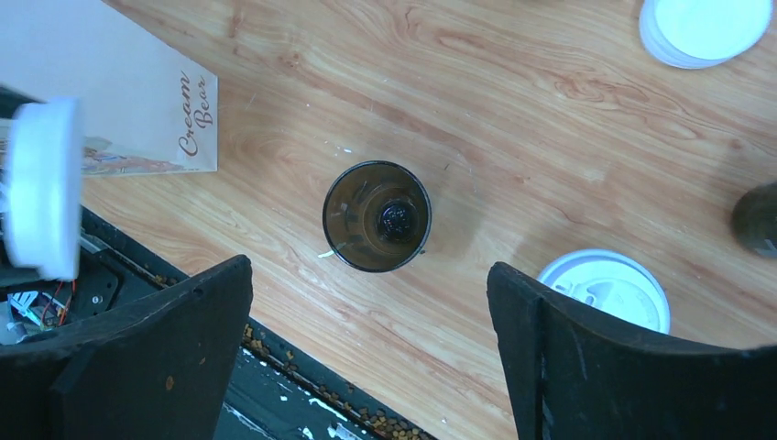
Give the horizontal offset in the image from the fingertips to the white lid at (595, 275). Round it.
To line the gripper up with the white lid at (595, 275), it needs to move 15 cm right.
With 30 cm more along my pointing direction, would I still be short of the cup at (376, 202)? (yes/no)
No.
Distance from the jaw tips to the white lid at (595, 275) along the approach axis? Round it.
The white lid at (595, 275) lies ahead of the gripper tips, along the gripper axis, by 6 cm.
